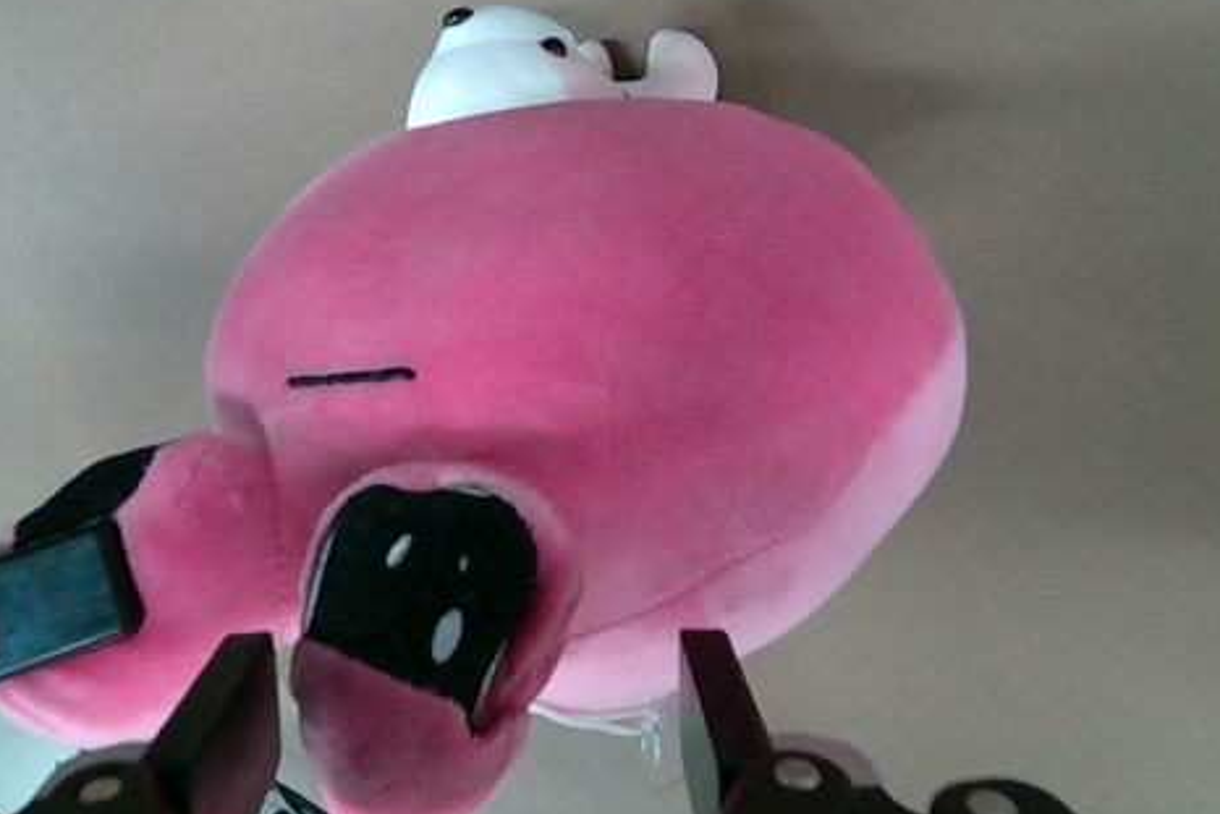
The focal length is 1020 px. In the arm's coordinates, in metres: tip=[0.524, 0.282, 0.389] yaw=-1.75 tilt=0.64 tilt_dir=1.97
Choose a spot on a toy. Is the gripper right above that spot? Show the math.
Toy: pixel (579, 378)
Where the gripper would land: (476, 671)
Error right in the image ≈ -0.024 m, ignoring height (the point only appears right of the landing spot because of the viewpoint)
Error up in the image ≈ 0.009 m
Image right, in the arm's axes = (cos(yaw), sin(yaw)) = (cos(-1.75), sin(-1.75)) = (-0.178, -0.984)
Image up, in the arm's axes = (-sin(yaw), cos(yaw)) = (0.984, -0.178)
Move = error right · image right + error up · image up = -0.024 · (-0.178, -0.984) + 0.009 · (0.984, -0.178) = (0.013, 0.022) m
Target = tip + move = (0.524, 0.282) + (0.013, 0.022) = (0.537, 0.304) m
Distance to move = √(0.013² + 0.022²) = 0.026 m
Lined up (within 0.02 m)? 0.026 ≥ 0.02, so no
